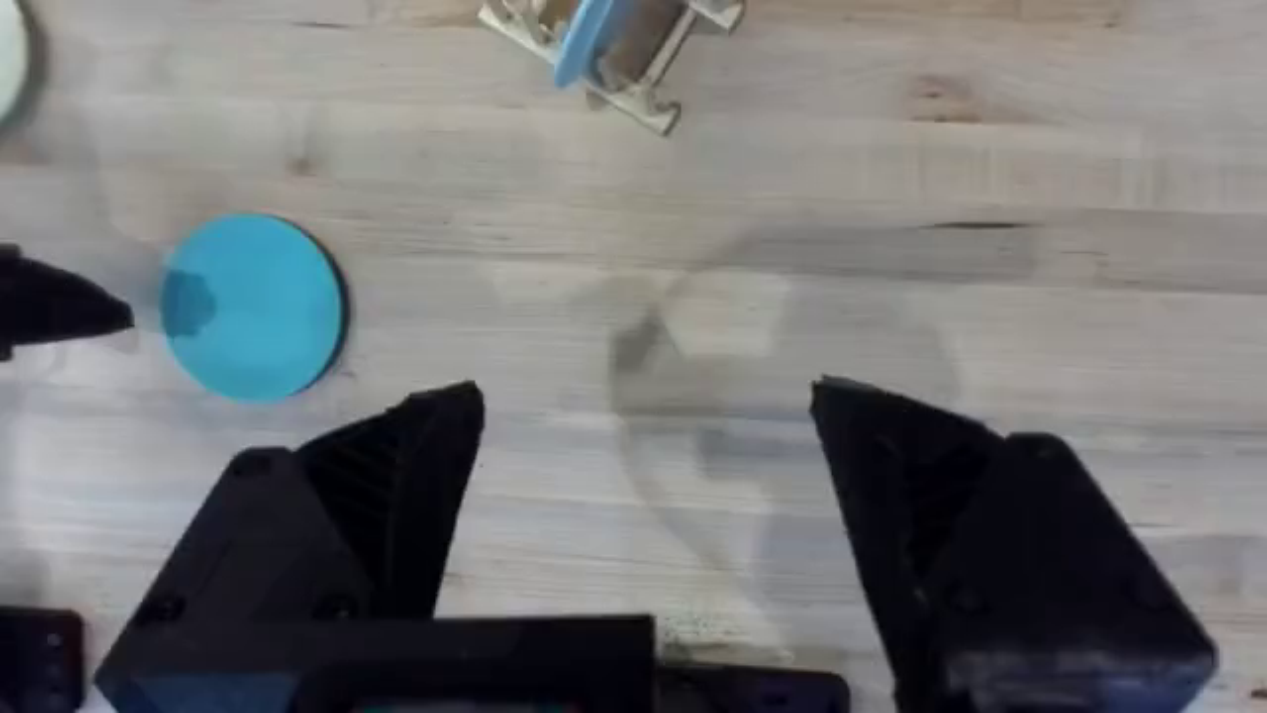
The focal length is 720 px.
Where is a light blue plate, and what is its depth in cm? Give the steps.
Pixel: (252, 288)
Opposite edges: (254, 216), (254, 401)
Span in pixels = 401 - 216 = 185 px
True span ≈ 11.3 cm
Distance = focal length × true span / span in pixels = 720 × 11.3 / 185 = 44.0 cm
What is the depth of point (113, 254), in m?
0.455
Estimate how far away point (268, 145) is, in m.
0.443
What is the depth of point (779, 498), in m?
0.440
